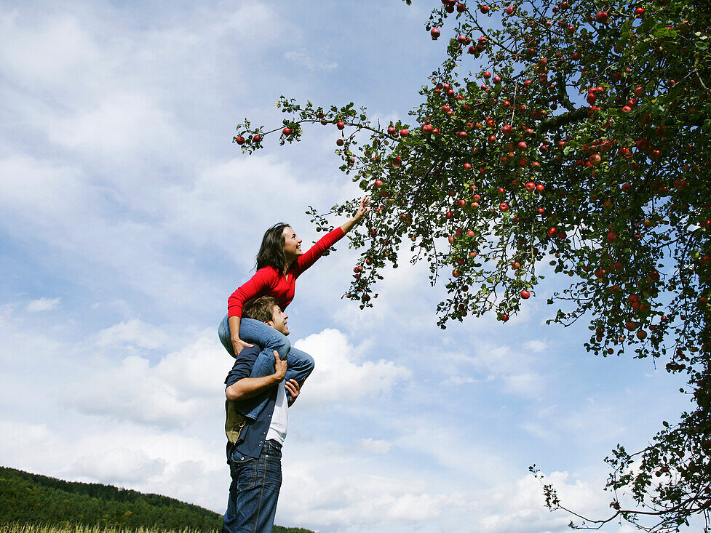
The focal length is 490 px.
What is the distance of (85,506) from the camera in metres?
13.0

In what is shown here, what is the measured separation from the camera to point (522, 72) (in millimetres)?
5884

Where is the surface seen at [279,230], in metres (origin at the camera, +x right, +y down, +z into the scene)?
(-0.71, -0.34, 4.61)

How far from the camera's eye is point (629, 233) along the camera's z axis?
4.23 m

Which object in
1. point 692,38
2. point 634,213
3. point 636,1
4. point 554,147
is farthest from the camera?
point 554,147

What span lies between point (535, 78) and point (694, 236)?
8.64 feet

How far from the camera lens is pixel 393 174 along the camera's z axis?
5817mm

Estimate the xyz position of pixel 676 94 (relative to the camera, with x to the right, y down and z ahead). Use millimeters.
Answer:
(2058, -1102, 3084)

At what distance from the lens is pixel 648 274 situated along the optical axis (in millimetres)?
4083

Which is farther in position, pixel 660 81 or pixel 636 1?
pixel 636 1

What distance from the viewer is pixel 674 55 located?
3353 millimetres

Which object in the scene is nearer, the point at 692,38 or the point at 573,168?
the point at 692,38

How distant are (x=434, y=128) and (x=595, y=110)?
5.67 feet

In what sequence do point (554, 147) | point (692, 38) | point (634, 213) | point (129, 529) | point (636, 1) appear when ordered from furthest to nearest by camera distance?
1. point (129, 529)
2. point (554, 147)
3. point (636, 1)
4. point (634, 213)
5. point (692, 38)

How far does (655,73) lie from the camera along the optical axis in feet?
12.2

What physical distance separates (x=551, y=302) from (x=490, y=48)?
335 centimetres

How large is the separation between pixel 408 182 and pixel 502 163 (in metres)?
1.21

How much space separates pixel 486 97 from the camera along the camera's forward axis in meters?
5.63

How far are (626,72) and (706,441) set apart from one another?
456cm

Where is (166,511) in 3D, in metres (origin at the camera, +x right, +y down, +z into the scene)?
(-5.34, 6.93, 14.04)

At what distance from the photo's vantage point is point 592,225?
4.46 meters

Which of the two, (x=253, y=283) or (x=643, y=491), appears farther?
(x=643, y=491)

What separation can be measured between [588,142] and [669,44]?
1197 mm
